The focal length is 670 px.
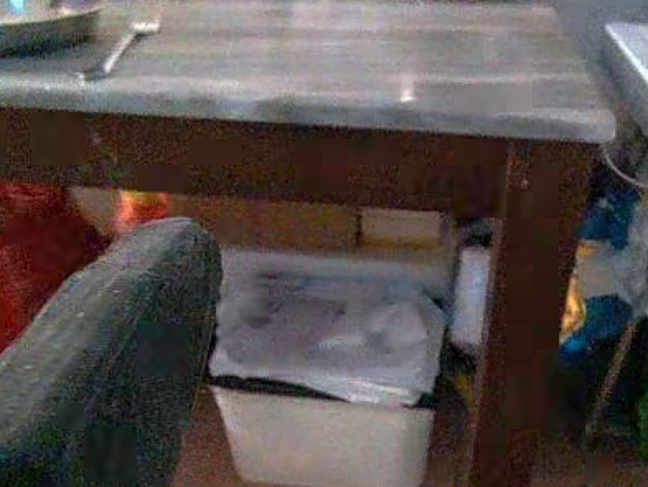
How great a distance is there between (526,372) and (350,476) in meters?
0.490

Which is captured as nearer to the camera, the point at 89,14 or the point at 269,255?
the point at 89,14

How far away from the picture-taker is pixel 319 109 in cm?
45.5

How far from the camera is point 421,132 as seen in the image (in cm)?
46.9

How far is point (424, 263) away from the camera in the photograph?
3.362ft

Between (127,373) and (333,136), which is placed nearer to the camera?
(127,373)

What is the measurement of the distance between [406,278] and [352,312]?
0.114 metres

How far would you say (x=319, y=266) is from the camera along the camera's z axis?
1.039 m

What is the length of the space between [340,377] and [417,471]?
0.732ft

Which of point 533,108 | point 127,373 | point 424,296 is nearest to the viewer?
point 127,373

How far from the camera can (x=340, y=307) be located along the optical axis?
3.166ft

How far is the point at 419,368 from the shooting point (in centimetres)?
86.7

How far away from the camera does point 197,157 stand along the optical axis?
0.519m

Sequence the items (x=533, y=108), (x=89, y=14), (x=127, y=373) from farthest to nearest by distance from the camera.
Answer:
(x=89, y=14) → (x=533, y=108) → (x=127, y=373)

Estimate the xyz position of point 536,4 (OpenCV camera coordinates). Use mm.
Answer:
(239, -270, 722)

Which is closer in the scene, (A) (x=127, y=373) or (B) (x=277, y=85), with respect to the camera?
(A) (x=127, y=373)

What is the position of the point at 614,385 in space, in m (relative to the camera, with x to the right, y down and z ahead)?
(0.436, 0.213, 0.960)

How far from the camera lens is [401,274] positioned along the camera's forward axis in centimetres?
101.6

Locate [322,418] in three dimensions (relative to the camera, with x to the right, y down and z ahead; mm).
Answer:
(-1, 235, 907)

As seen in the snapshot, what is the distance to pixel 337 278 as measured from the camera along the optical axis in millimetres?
1026

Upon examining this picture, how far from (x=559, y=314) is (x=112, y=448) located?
50.3cm

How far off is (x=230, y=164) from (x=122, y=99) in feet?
0.287

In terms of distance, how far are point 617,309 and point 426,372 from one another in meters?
0.255
